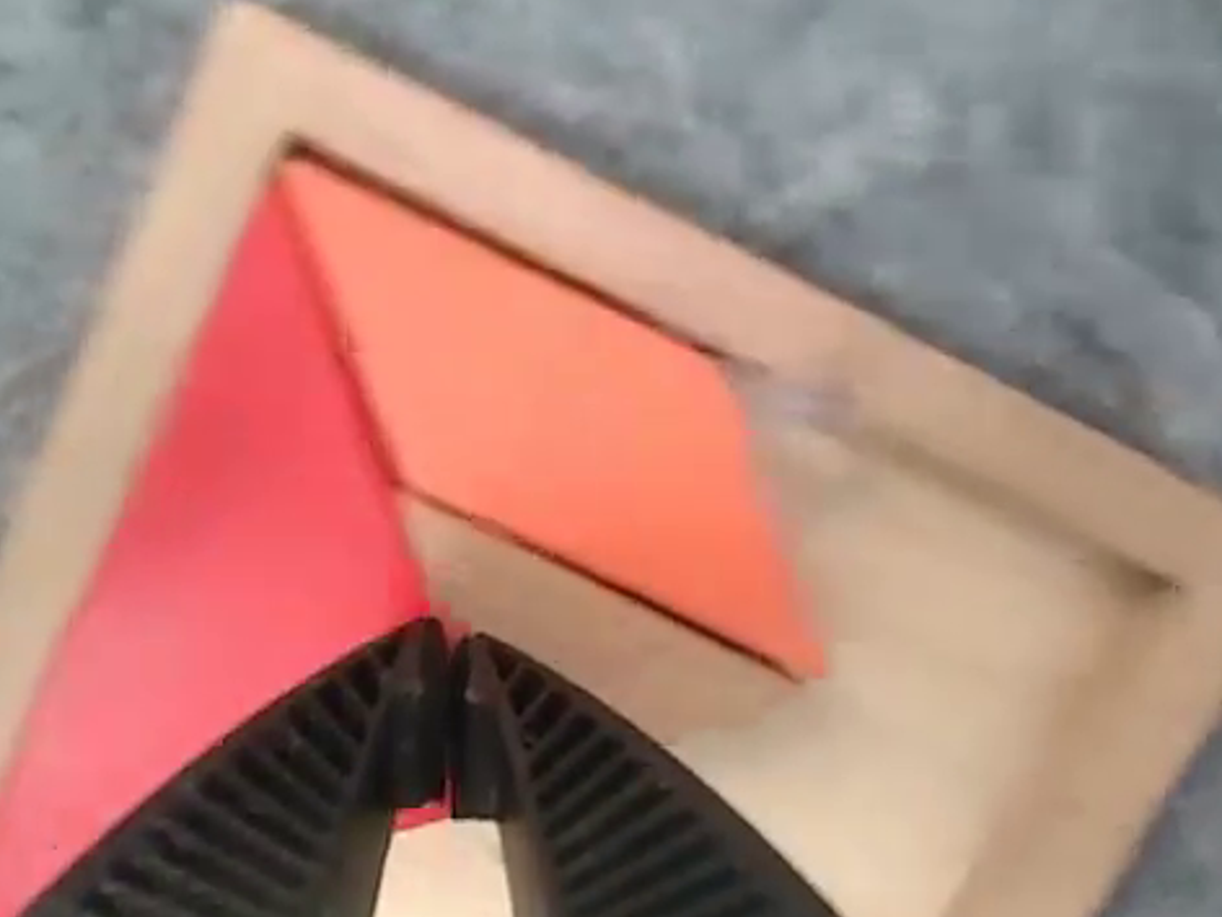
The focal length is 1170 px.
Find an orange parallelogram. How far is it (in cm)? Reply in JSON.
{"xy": [552, 410], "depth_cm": 12.6}
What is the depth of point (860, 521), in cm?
13.2
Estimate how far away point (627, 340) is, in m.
0.12
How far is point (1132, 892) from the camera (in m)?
0.14
